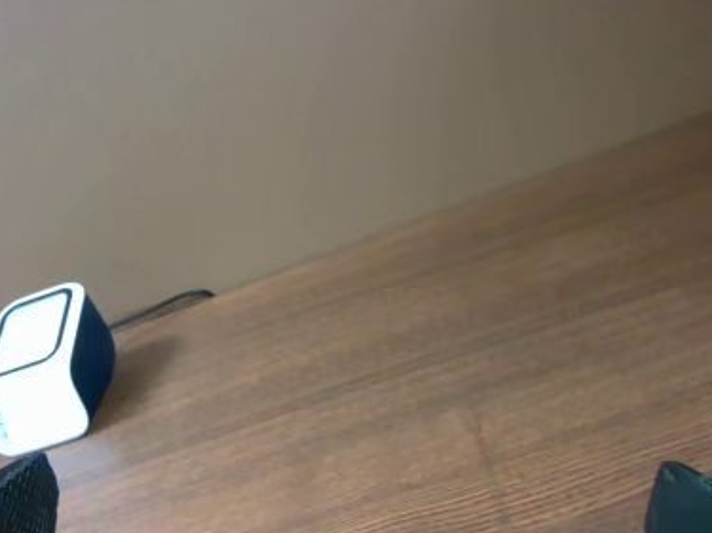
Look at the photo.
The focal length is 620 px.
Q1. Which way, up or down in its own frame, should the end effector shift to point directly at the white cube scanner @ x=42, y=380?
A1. down

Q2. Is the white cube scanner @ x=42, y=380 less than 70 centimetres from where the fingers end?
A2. yes

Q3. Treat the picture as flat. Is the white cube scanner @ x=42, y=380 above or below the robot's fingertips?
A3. above

